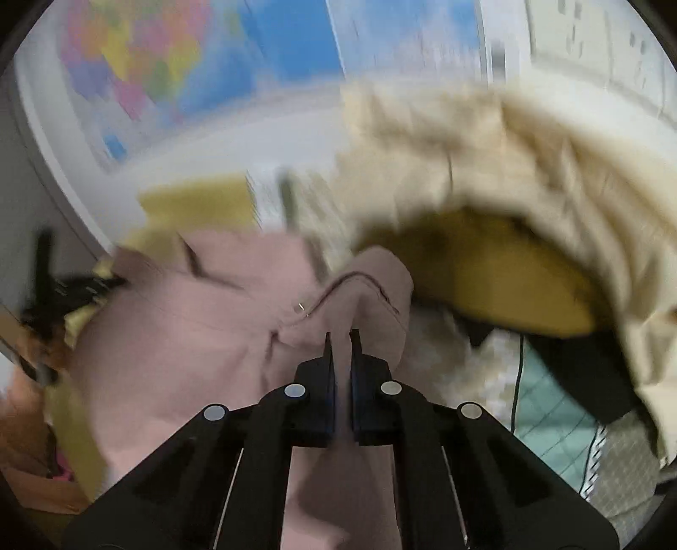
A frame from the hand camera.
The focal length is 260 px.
<question>From where this photo was taken, how far away is the surface at (141, 312)?
1. 14.0 cm 2. 9.6 cm 3. 20.6 cm</question>
<answer>3.</answer>
<question>I want to know how far the surface at (246, 127) is from the camera.
1. 76.6 cm 2. 15.5 cm 3. 45.0 cm 4. 26.4 cm</question>
<answer>4.</answer>
<question>As seen in the photo, which lies farther from the camera: the surface at (384, 191) or the surface at (116, 289)?
1. the surface at (384, 191) 2. the surface at (116, 289)</question>
<answer>2.</answer>
<question>I want to know how far the surface at (146, 164) is from the camera.
1. 39.4 cm 2. 75.1 cm</question>
<answer>1.</answer>
<question>How far off is the surface at (536, 385) from whoever took this picture?
1. 12.8 cm 2. 19.7 cm 3. 30.3 cm 4. 8.3 cm</question>
<answer>1.</answer>
